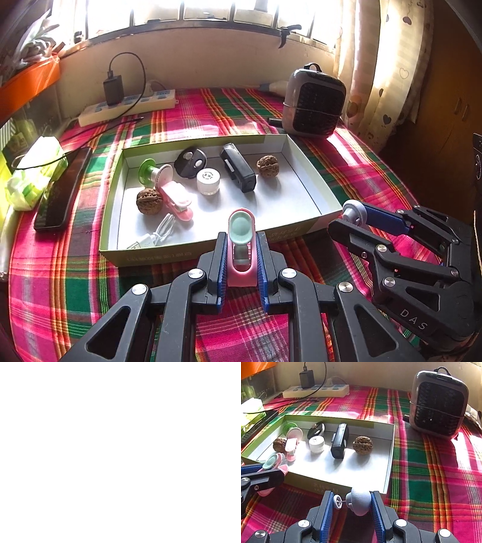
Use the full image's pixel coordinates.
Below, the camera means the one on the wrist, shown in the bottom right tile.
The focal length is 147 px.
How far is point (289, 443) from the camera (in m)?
0.236
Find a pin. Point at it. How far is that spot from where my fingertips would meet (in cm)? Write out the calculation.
Where the fingertips would meet: pixel (351, 498), depth ≈ 12.9 cm
Pin: pixel (359, 501), depth ≈ 10.4 cm
Forward = object depth - fingertip depth = 10.4 - 12.9 = -2.5 cm
Right of the fingertips ≈ 0.6 cm
Down from the fingertips ≈ -0.5 cm
Distance = √(forward² + right² + down²) = √((-2.5)² + 0.6² + (-0.5)²) = 2.6 cm
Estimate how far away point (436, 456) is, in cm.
23.4
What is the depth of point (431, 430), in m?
0.263
